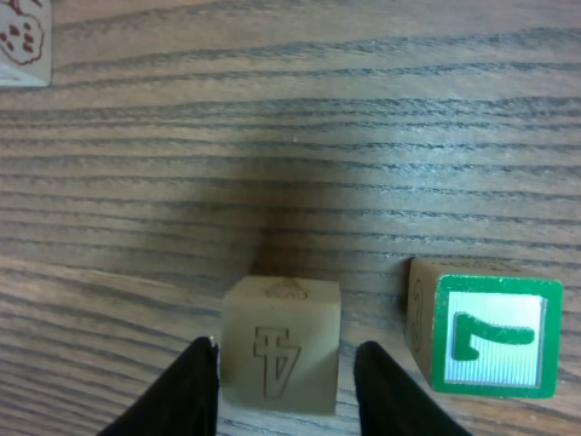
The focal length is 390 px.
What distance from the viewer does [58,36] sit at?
0.133 meters

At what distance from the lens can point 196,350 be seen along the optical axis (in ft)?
0.269

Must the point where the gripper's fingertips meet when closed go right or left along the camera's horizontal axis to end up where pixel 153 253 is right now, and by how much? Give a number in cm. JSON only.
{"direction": "left", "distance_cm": 4.8}

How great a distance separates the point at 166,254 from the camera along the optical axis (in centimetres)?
13.3

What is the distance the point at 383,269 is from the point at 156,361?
83 mm

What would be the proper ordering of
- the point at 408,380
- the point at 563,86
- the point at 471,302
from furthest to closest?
1. the point at 563,86
2. the point at 471,302
3. the point at 408,380

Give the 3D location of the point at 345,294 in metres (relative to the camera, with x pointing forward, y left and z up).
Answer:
(0.128, -0.018, -0.025)

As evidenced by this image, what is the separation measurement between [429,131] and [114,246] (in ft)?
0.363

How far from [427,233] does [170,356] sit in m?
0.095

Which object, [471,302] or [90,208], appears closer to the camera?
[471,302]

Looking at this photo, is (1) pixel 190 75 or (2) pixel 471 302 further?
(1) pixel 190 75

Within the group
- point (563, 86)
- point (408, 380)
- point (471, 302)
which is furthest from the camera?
point (563, 86)

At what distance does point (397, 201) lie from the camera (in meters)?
0.125

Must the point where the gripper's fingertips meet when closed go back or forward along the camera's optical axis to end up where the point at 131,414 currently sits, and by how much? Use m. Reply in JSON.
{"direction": "back", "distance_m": 0.035}

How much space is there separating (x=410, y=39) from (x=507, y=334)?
3.57 inches

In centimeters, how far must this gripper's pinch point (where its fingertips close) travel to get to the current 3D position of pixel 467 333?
4.2

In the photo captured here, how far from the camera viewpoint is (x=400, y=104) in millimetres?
124

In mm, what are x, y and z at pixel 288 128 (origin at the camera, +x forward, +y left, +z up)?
(127, 0, 29)

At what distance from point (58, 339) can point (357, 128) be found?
12.5cm

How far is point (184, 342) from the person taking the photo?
133mm

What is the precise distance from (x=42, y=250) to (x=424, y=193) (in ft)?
0.427

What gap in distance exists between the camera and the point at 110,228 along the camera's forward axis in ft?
0.440

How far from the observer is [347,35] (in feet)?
0.408

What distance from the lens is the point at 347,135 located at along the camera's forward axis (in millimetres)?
126

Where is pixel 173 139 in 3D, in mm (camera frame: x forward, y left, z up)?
(131, 39, 26)

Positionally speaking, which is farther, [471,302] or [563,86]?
[563,86]

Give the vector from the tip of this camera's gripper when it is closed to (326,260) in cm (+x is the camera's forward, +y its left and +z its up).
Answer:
(3.3, -1.0, 2.0)
